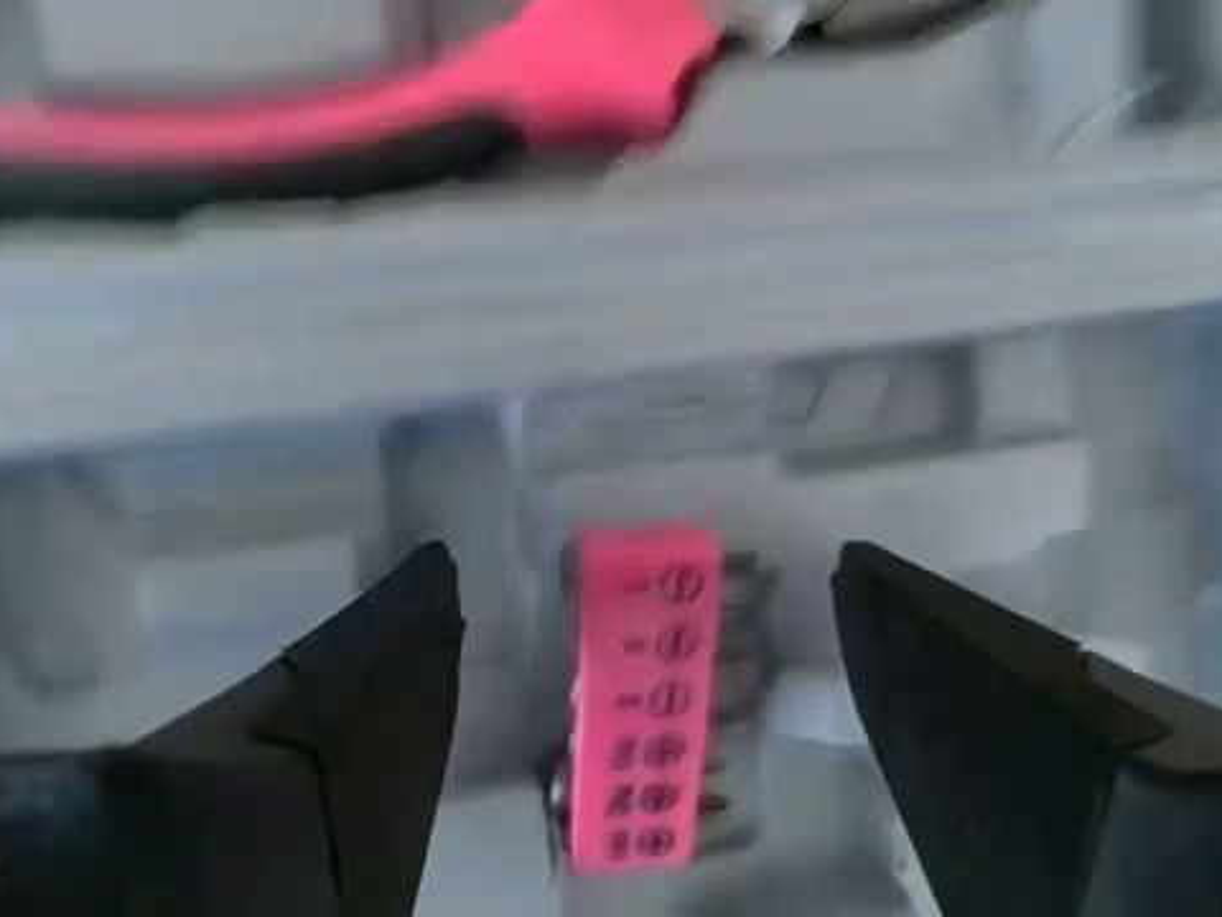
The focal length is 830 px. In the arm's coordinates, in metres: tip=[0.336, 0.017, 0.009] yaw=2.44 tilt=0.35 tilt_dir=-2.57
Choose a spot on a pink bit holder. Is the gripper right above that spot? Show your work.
Pink bit holder: at (640, 673)
Going straight down, the gripper lands at: (659, 595)
Offset right in the image ≈ -0.004 m
Offset up in the image ≈ -0.009 m
Image right, in the arm's axes = (cos(yaw), sin(yaw)) = (cos(2.44), sin(2.44)) = (-0.764, 0.645)
Image up, in the arm's axes = (-sin(yaw), cos(yaw)) = (-0.645, -0.764)
Move = offset right · image right + offset up · image up = -0.004 · (-0.764, 0.645) + (-0.009) · (-0.645, -0.764) = (0.009, 0.004) m
Target = tip + move = (0.336, 0.017) + (0.009, 0.004) = (0.345, 0.021) m
Length of the move = √(0.009² + 0.004²) = 0.010 m
Lined up (within 0.02 m)? 0.010 < 0.02, so yes
